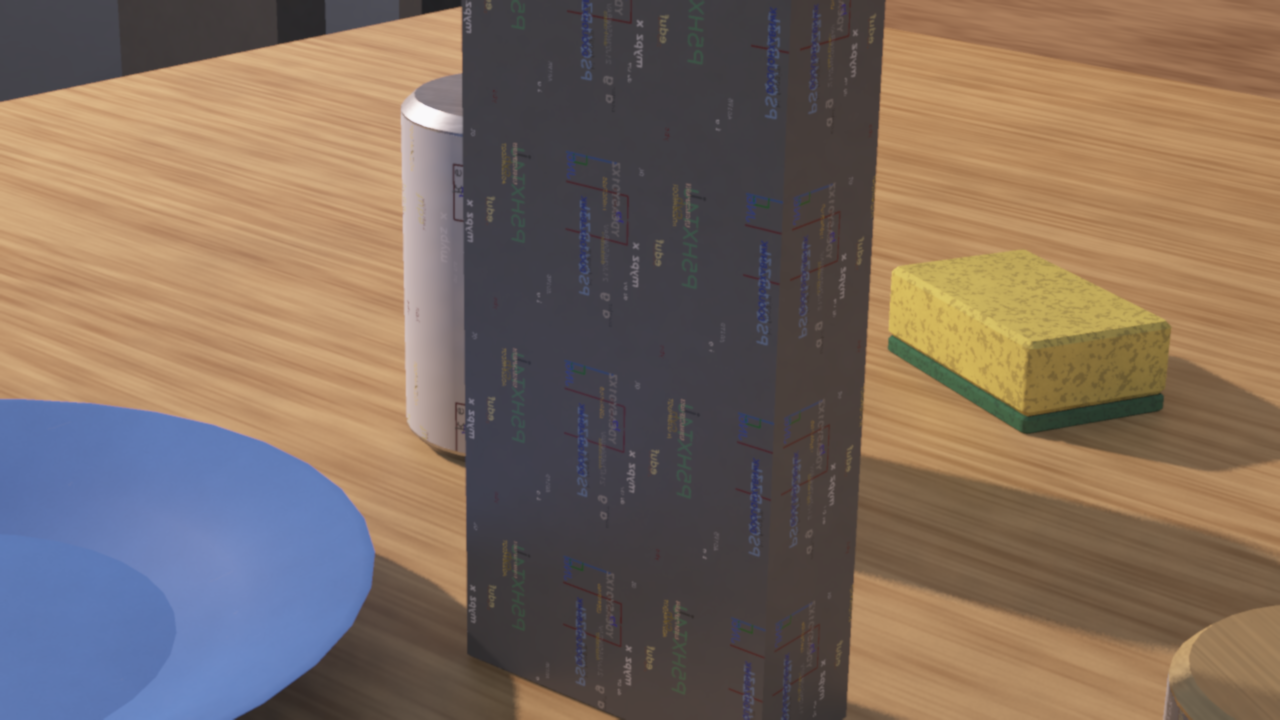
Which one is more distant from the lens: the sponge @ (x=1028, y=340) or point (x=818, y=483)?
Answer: The sponge @ (x=1028, y=340)
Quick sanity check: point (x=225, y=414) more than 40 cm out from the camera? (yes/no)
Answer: Yes
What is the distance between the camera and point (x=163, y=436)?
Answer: Approximately 67.8 cm
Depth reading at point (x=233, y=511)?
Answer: Approximately 64.5 cm
